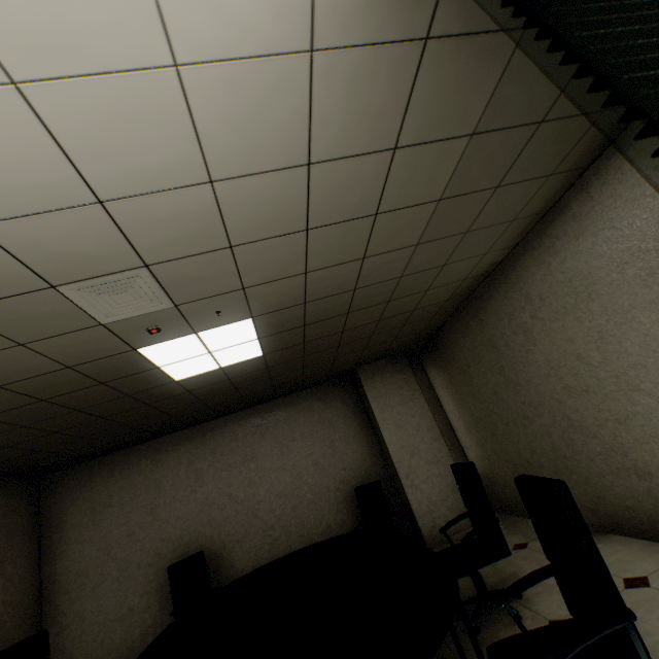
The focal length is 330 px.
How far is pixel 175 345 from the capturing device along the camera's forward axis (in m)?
2.95

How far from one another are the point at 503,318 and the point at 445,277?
3.40 ft

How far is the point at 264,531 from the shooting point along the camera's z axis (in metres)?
5.21

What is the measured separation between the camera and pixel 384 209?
2.26 meters

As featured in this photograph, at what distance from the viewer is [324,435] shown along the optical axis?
19.3 feet

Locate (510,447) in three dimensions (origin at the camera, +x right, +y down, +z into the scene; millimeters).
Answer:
(2552, 1665, 4652)

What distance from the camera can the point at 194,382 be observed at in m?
3.91

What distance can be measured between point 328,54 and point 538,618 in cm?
397

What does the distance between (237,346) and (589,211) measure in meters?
3.41

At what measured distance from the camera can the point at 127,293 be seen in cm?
212

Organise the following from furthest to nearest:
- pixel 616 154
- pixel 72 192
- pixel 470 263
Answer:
pixel 470 263
pixel 616 154
pixel 72 192

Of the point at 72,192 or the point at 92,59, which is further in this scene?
the point at 72,192

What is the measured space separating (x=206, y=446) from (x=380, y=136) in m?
5.49

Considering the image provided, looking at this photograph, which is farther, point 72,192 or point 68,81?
point 72,192

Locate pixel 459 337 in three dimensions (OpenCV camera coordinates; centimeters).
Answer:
(200, 12, 507)

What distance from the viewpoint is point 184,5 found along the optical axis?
1.03 metres

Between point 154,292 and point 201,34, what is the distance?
1520 millimetres

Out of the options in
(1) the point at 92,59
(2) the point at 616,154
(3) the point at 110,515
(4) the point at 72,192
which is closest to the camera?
(1) the point at 92,59

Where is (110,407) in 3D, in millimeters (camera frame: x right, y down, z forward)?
(-2466, 876, 3713)

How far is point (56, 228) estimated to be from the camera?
1547 millimetres

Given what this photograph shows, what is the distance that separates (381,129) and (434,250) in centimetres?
155

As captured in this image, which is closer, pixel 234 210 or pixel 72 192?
pixel 72 192

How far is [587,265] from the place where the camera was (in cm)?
291
